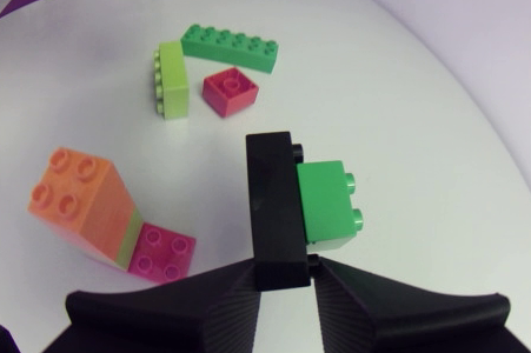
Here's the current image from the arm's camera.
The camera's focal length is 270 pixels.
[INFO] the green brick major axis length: 36 millimeters
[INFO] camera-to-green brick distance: 116 millimeters
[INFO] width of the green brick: 22 millimeters
